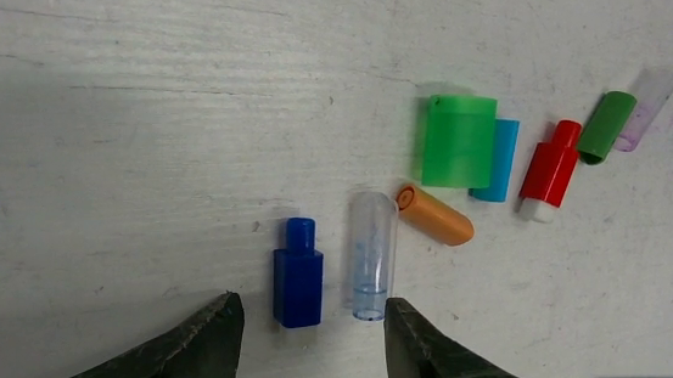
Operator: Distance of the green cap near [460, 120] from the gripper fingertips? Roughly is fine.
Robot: 3 inches
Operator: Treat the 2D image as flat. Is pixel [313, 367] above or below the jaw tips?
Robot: below
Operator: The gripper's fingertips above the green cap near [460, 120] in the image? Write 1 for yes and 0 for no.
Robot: 0
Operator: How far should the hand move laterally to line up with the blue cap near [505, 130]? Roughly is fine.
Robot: right: 3 inches
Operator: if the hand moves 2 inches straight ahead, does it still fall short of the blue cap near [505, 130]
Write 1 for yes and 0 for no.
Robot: 1
